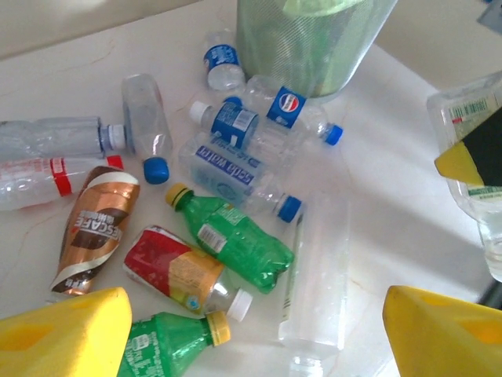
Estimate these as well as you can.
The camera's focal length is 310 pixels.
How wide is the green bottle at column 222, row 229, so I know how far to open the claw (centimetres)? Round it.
5 centimetres
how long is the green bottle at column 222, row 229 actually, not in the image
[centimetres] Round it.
16 centimetres
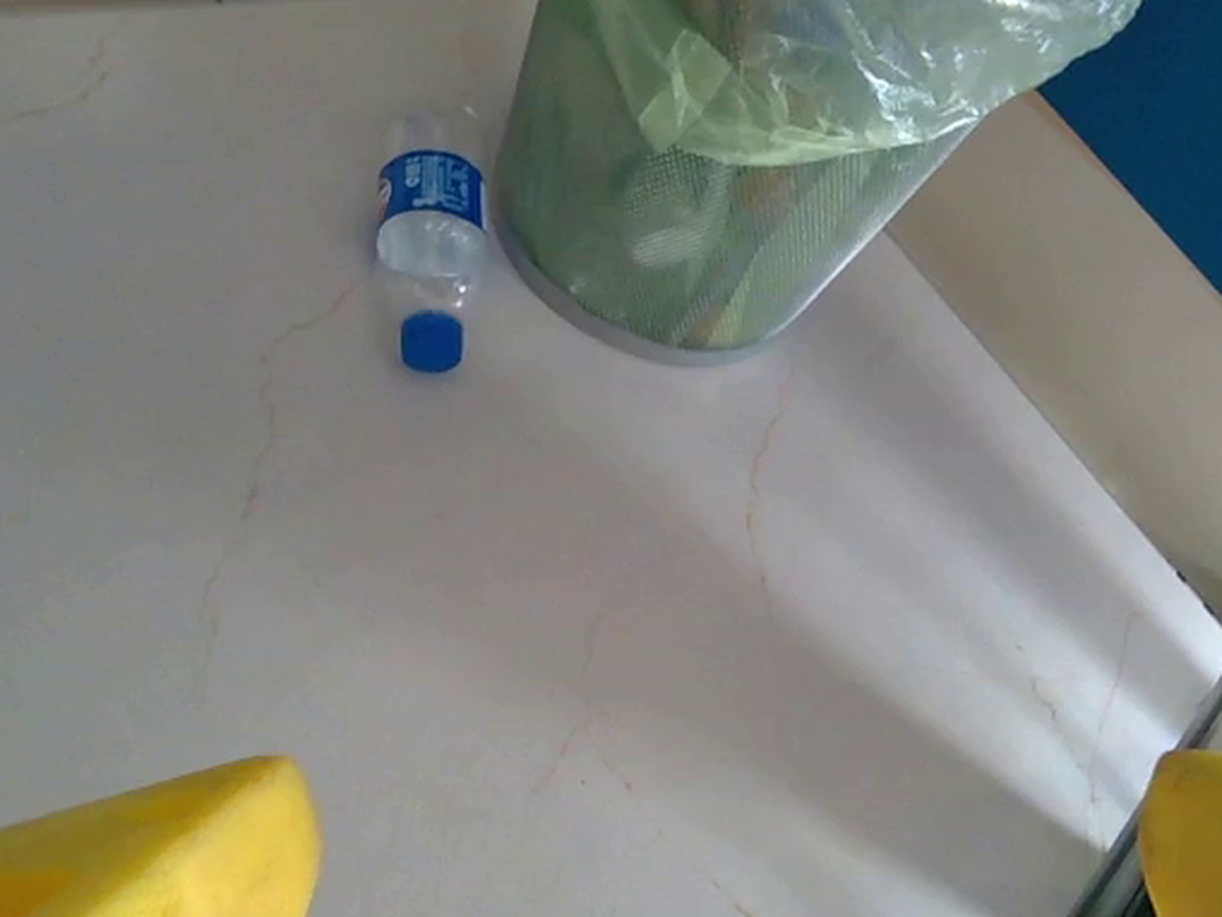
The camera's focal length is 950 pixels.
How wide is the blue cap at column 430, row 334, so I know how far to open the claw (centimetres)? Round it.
3 centimetres
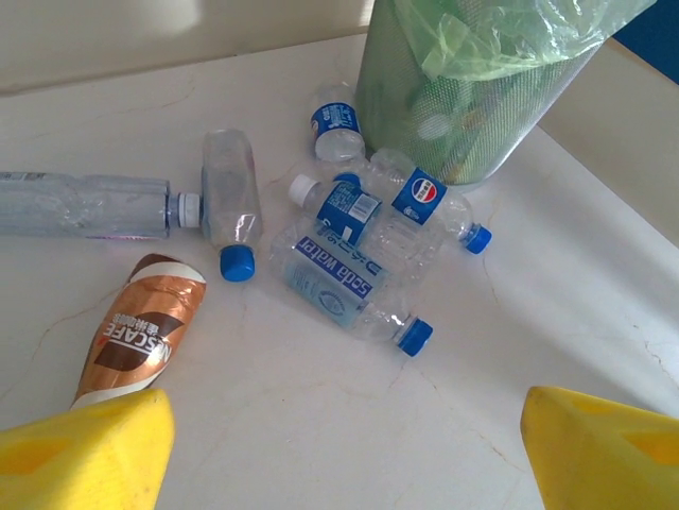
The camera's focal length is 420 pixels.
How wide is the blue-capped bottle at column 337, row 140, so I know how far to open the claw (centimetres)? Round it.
5 centimetres
